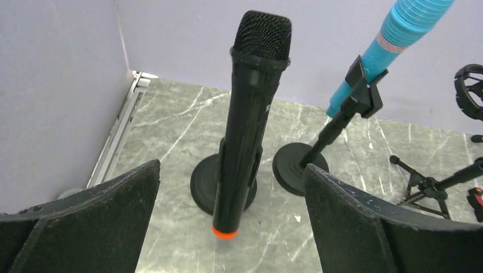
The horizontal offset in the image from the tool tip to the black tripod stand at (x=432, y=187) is thirty-two centimetres to the right.
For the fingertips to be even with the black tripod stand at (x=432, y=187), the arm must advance eleven centimetres.
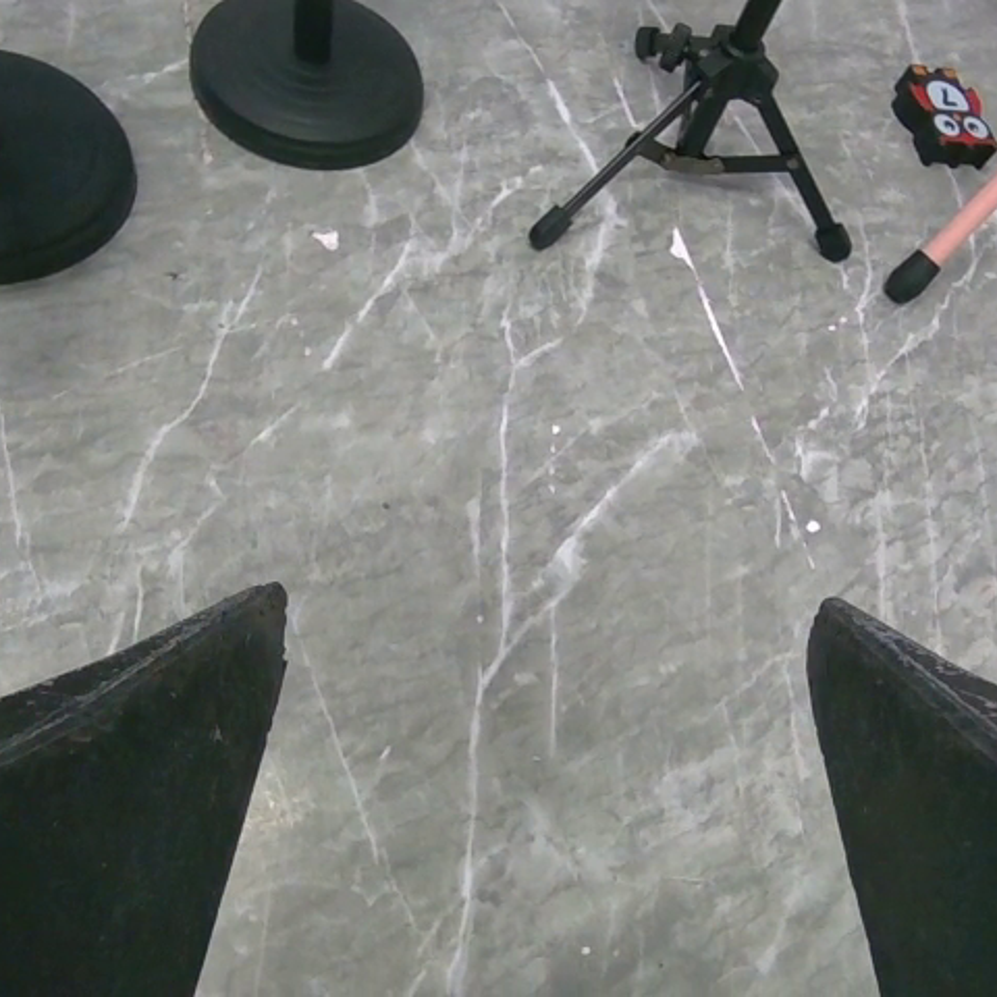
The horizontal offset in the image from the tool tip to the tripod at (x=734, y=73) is seven centimetres to the right.
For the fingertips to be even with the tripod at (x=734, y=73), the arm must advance thirty-four centimetres.
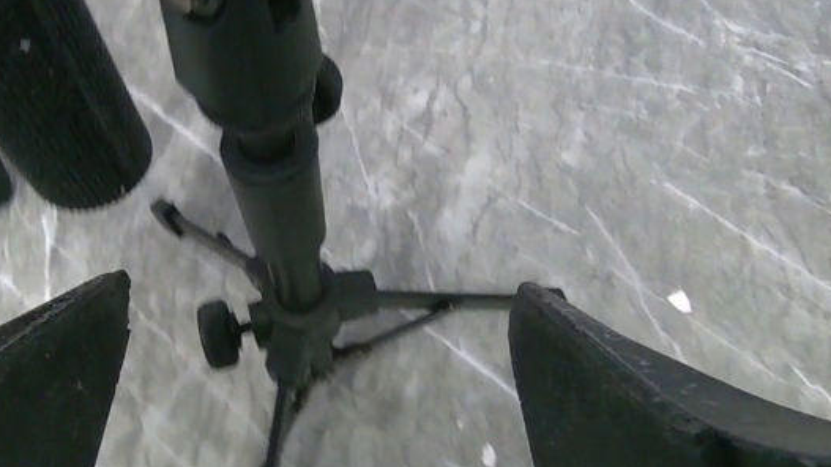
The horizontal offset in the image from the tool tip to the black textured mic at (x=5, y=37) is seven centimetres to the left.
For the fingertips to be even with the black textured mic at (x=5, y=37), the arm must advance four centimetres.
